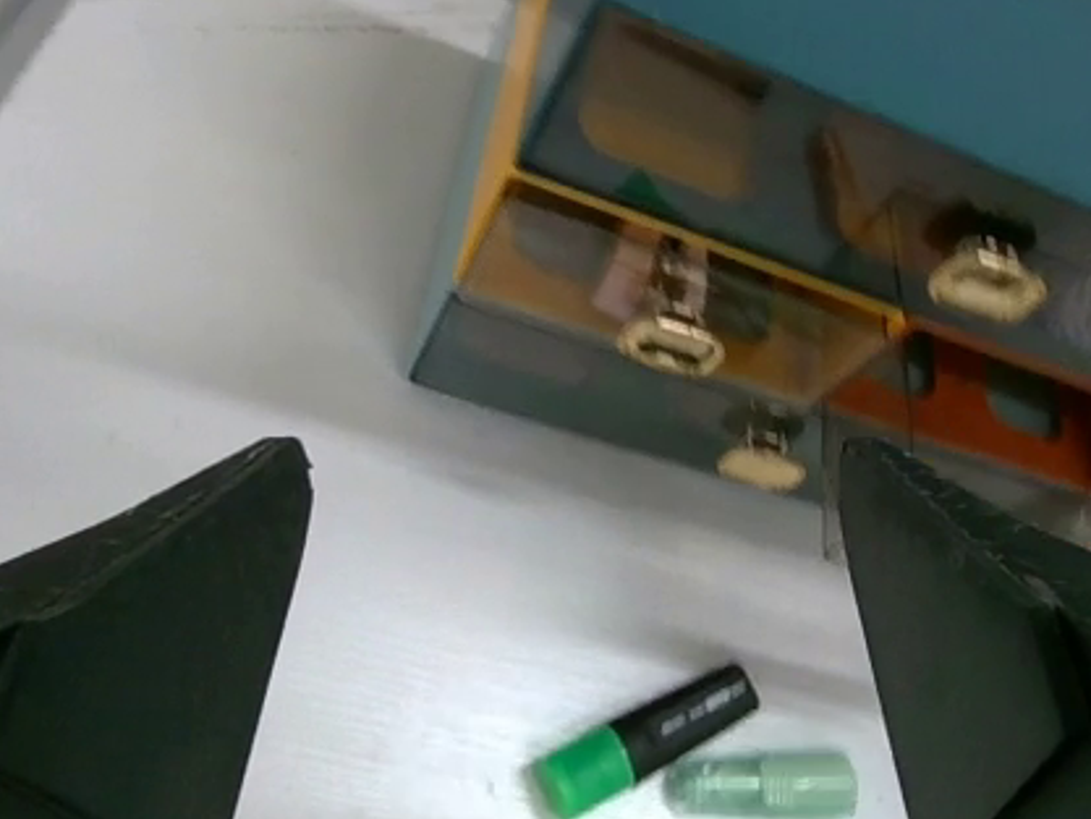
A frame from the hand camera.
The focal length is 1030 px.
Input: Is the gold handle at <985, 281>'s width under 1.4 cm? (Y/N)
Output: N
